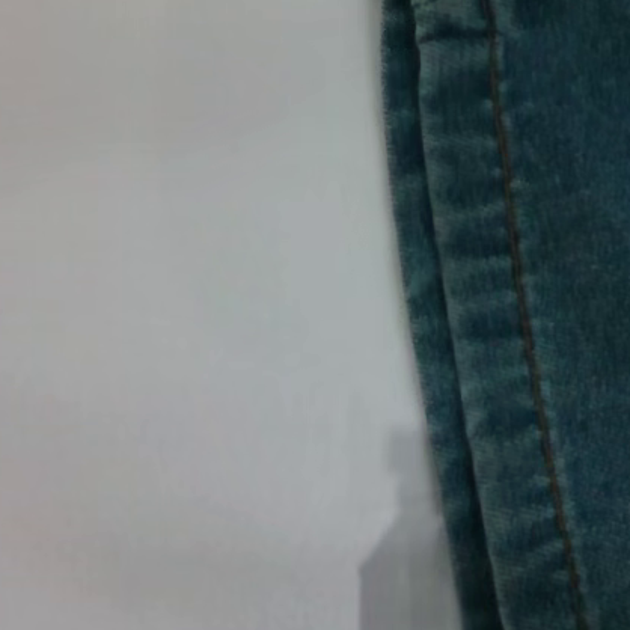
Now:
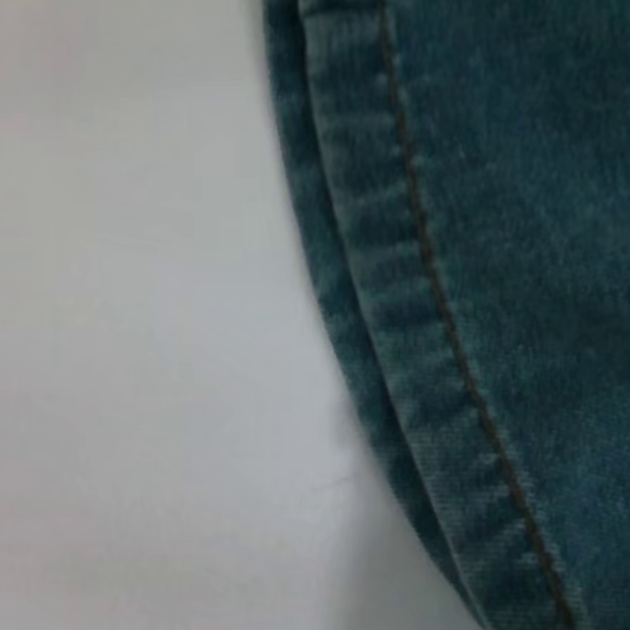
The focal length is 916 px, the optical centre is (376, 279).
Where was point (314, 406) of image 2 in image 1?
[397, 406]
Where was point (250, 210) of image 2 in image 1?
[353, 216]
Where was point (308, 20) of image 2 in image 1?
[423, 45]
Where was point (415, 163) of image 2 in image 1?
[513, 186]
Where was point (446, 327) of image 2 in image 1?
[526, 345]
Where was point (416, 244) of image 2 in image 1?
[508, 260]
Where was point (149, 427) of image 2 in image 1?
[242, 412]
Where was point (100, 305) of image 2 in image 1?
[207, 294]
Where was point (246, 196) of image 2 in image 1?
[350, 203]
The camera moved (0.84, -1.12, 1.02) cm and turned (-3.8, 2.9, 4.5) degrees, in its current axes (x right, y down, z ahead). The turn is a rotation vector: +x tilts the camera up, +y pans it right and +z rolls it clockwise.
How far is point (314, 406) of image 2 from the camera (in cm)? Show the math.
Same point in image 1: (397, 406)
Lens distortion: small
Without the rotation = (397, 406) rotated by (3.8, -2.9, -4.5) degrees = (358, 344)
Disparity in y = 344 − 406 = -62 px
Pixels from centre = 344 − 279 = 65 px
Depth = (focal length × move down − pixels from centre × move ahead) / disparity = (916 × (-1.12) − 65 × 1.02) / (-62) = (-1025.92 − 66.3) / (-62) = -1092.22 / (-62) = 17.6 cm
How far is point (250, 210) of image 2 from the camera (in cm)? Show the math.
Same point in image 1: (353, 216)
Lens distortion: small
Without the rotation = (353, 216) rotated by (3.8, -2.9, -4.5) degrees = (299, 158)
Disparity in y = 158 − 210 = -52 px
Pixels from centre = 158 − 279 = -121 px
Depth = (focal length × move down − pixels from centre × move ahead) / disparity = (916 × (-1.12) − (-121) × 1.02) / (-52) = (-1025.92 − (-123.42)) / (-52) = -902.5 / (-52) = 17.4 cm
